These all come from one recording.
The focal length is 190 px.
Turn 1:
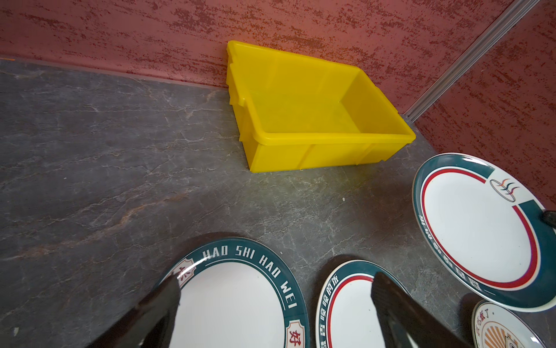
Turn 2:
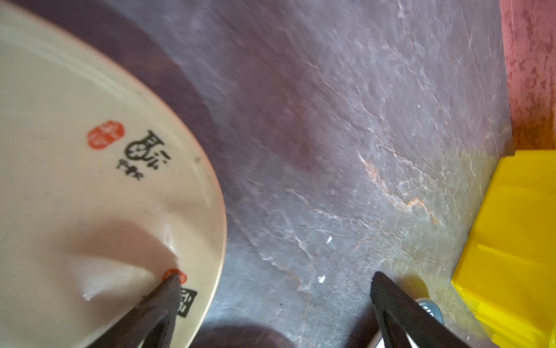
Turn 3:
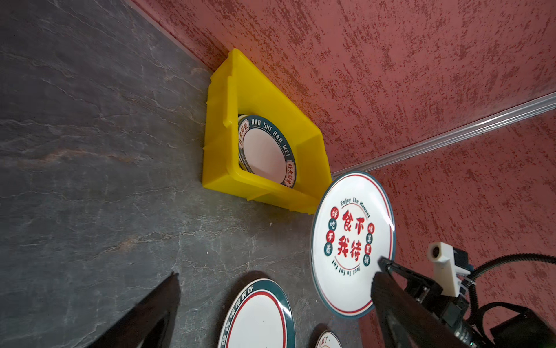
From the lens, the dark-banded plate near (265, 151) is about 18 inches away.
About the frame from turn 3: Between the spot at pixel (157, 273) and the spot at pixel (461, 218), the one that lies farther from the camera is the spot at pixel (461, 218).
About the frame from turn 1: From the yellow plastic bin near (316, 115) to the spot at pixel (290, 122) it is 4 inches.
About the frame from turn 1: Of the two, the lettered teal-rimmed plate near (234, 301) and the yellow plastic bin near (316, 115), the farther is the yellow plastic bin.
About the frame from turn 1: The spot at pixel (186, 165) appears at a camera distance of 12 inches.
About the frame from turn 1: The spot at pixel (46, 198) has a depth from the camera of 9 inches.
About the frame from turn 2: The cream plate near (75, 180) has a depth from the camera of 3 inches.
